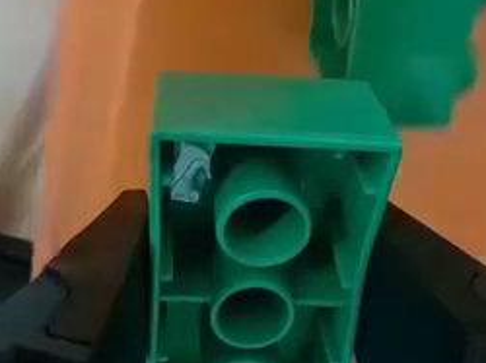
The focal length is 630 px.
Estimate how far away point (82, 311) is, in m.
0.065
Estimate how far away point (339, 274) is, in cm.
9.2
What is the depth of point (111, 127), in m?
0.145
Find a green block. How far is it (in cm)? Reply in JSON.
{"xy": [259, 251], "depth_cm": 8.7}
